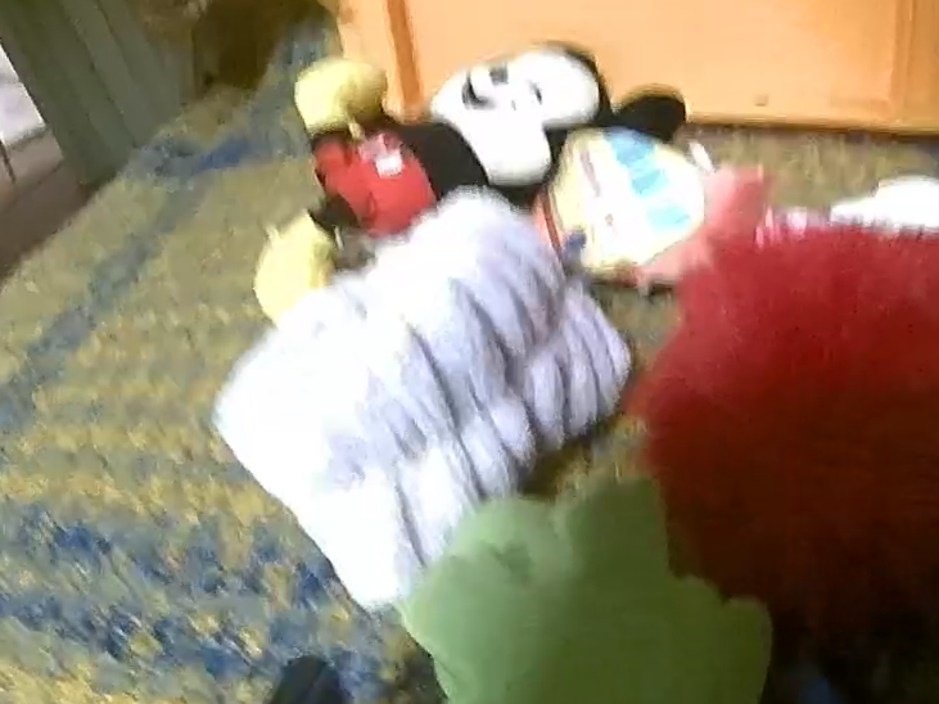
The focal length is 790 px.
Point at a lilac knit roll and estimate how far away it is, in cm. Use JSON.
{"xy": [425, 386], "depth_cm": 13.1}
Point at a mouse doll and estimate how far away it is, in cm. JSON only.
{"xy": [478, 139], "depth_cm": 24.6}
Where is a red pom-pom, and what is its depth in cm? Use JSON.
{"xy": [840, 422], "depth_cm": 10.8}
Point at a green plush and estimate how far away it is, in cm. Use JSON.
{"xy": [594, 678], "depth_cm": 10.8}
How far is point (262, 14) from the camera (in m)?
0.457
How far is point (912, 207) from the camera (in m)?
0.236
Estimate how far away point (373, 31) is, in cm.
29.8
